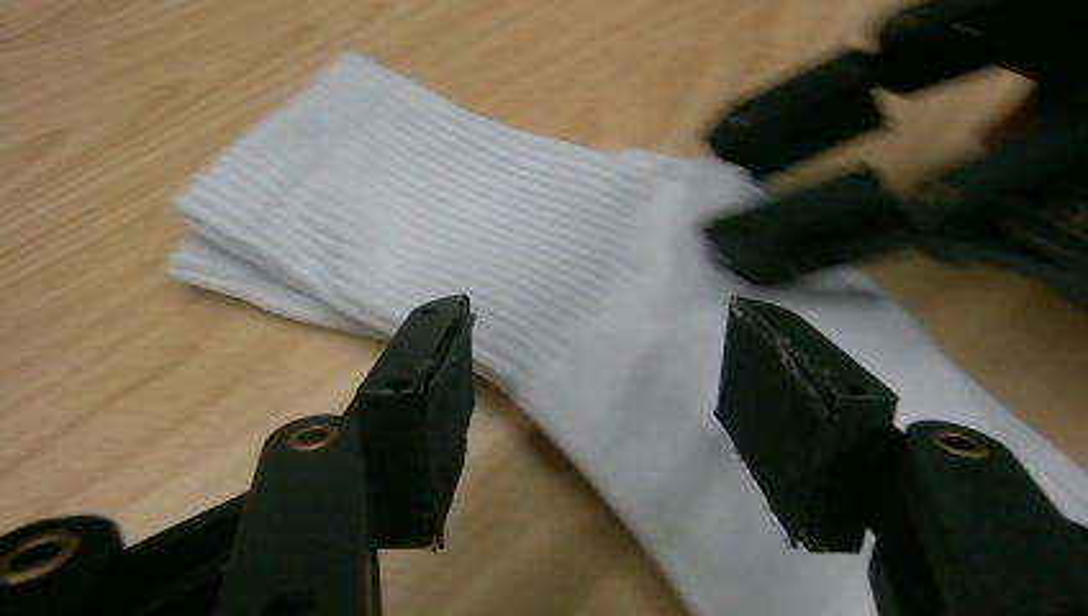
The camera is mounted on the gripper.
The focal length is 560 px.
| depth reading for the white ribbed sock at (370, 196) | 15 centimetres |
